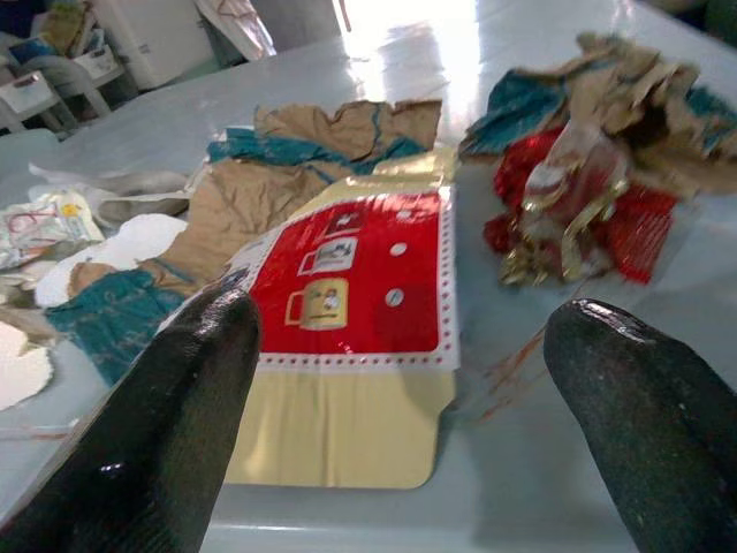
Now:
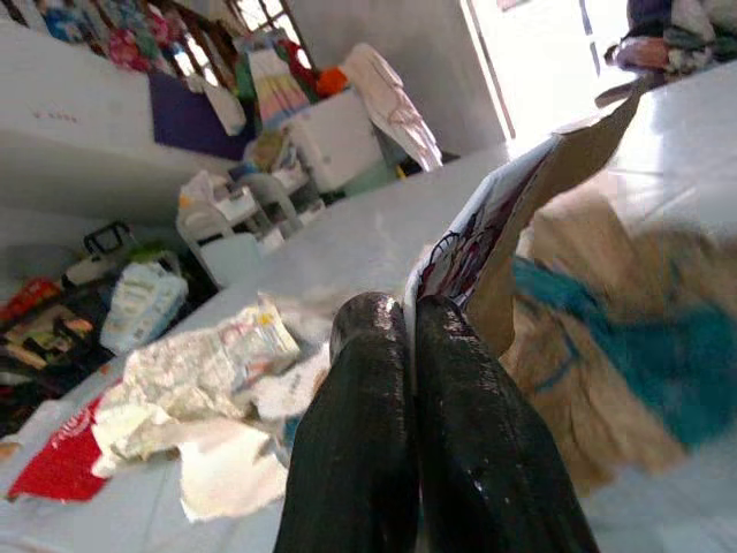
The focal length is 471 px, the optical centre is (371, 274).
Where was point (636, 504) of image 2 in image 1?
hidden
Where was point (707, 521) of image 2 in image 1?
hidden
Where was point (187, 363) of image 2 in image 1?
out of view
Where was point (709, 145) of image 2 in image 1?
[490, 46]
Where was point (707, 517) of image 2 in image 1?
hidden
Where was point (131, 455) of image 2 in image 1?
out of view
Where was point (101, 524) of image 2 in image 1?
out of view
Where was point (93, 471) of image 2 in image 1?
out of view
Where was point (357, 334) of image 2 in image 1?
on the gripper
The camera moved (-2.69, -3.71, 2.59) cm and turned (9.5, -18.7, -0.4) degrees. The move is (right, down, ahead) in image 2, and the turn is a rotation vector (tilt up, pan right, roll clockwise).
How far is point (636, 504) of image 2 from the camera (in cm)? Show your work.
Match in image 1: hidden, so can't triangulate
Depth by eye: about 15.7 cm
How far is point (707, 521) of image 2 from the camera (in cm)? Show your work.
Match in image 1: hidden, so can't triangulate
Depth by eye: about 14.4 cm
